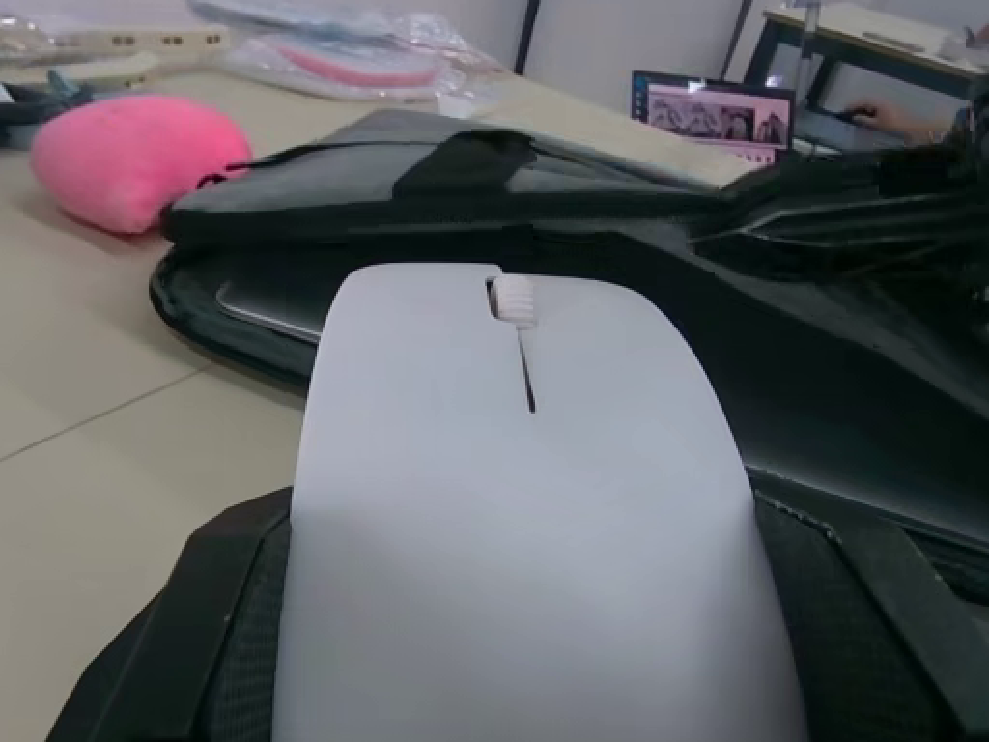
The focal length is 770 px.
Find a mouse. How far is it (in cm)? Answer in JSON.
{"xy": [537, 700], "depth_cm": 7.2}
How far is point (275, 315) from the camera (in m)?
0.28
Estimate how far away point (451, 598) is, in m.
0.08
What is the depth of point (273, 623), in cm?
7.4
